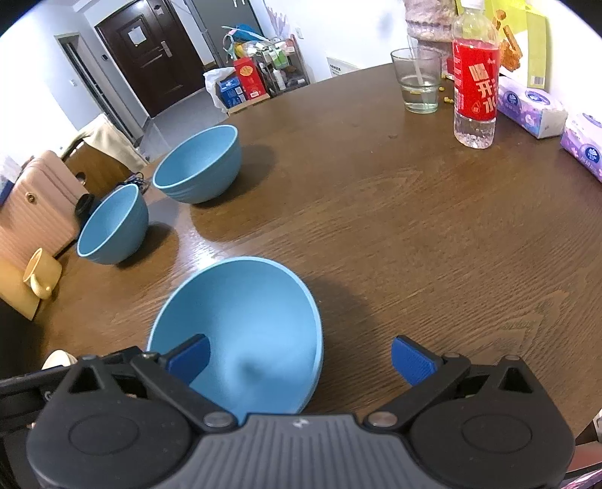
### The point at x=477, y=206 from the point at x=157, y=81, distance? (Unit: millimeters) Don't use digits.
Four thousand nine hundred ninety-seven millimetres

### The point at x=472, y=244 from the point at x=383, y=50, distance? (Unit: millimeters) Don't use digits.
Nine hundred four millimetres

### The point at x=158, y=196 from the point at x=456, y=128, distance? (Unit: millimeters) Don't use digits.
Five hundred twenty-four millimetres

### Looking at this photo, is the point at x=307, y=482 or the point at x=456, y=128 farther from where the picture was taken?
The point at x=456, y=128

### Tell me how far into the scene the point at x=157, y=81 sits, measured from the camera. (Unit: millimeters) Don't use digits.
Three thousand three hundred twelve millimetres

